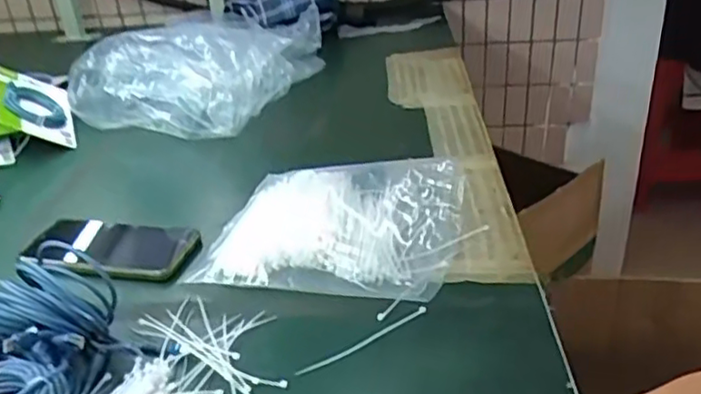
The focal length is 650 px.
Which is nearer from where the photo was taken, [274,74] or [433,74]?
[274,74]

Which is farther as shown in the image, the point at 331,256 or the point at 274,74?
the point at 274,74

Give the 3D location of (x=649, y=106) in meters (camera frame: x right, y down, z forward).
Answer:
(0.805, -0.243, 1.758)

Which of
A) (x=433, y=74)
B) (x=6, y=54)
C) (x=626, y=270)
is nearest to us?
(x=433, y=74)

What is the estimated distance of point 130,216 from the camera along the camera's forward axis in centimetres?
102.8

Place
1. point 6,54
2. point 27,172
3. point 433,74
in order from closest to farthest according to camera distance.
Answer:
point 27,172, point 433,74, point 6,54

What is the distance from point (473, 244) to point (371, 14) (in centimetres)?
81.0

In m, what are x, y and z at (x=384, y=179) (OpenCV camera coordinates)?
(0.033, -0.017, 0.630)

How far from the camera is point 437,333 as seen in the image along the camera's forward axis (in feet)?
1.639

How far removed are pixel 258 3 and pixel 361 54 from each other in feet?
0.729

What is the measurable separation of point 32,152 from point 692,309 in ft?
3.114

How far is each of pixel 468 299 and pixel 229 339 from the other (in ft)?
0.632

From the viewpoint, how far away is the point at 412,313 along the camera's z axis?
1.710ft

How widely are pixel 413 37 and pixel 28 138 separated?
0.718 meters

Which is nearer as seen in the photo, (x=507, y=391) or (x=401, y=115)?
(x=507, y=391)

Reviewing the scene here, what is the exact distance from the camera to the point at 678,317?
0.962 meters

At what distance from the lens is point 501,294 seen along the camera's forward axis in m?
0.531

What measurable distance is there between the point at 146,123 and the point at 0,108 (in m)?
0.182

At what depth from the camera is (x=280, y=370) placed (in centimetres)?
47.5

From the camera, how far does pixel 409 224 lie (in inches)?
23.93

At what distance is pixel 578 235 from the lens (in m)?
1.291

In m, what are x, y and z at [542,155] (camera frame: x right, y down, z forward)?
(0.474, -0.102, 1.614)

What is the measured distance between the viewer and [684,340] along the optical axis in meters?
0.957
